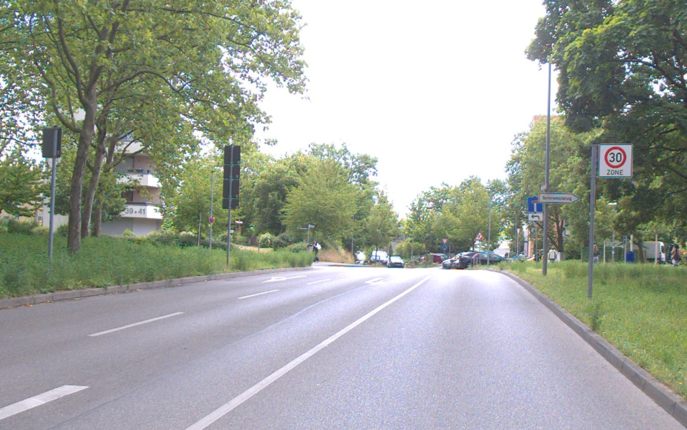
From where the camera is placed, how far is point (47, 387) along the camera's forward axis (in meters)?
7.27

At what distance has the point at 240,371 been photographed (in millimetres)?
8247

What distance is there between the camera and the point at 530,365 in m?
8.79

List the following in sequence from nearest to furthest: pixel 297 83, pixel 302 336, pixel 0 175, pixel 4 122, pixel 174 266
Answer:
pixel 302 336, pixel 174 266, pixel 297 83, pixel 4 122, pixel 0 175

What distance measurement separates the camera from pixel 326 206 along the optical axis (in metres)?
64.6

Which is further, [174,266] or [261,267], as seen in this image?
[261,267]

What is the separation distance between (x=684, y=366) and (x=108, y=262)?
14.4m

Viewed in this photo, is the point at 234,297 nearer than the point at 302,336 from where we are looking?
No

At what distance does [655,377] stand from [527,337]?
3.44 m

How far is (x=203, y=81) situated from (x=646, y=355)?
14431 mm

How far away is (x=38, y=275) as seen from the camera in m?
15.4

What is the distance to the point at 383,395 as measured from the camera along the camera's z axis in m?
7.22

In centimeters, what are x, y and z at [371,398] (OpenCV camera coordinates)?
(26, 158, 718)

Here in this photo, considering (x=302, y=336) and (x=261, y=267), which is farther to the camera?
(x=261, y=267)

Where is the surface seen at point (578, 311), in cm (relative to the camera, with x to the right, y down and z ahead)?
(388, 152, 1306)

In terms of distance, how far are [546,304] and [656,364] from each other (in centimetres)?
811

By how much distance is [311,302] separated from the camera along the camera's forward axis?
15.7 meters

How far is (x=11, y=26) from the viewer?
103ft

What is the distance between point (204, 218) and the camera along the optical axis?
2291 inches

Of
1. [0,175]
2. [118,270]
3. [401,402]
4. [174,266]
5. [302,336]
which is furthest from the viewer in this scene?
[0,175]

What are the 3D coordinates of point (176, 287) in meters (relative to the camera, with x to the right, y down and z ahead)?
(-4.07, 1.69, 19.41)

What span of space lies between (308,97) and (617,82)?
9.10 meters

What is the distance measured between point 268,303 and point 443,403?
8840mm
